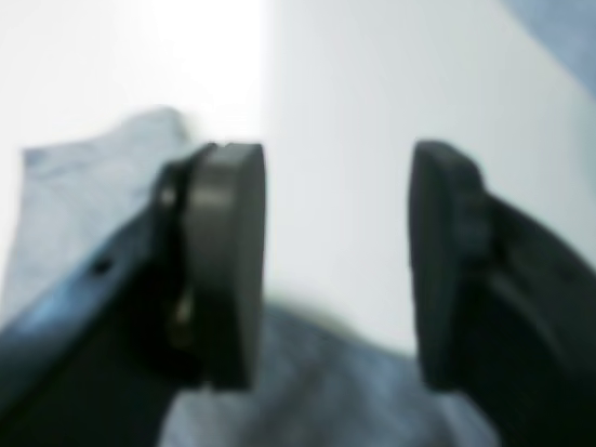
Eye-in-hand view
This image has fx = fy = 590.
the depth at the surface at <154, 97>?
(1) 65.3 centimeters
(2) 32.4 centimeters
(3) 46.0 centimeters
(2) 32.4 centimeters
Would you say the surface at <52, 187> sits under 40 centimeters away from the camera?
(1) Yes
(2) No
(1) Yes
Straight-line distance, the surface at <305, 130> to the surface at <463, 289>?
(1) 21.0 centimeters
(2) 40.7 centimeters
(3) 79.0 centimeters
(1) 21.0 centimeters
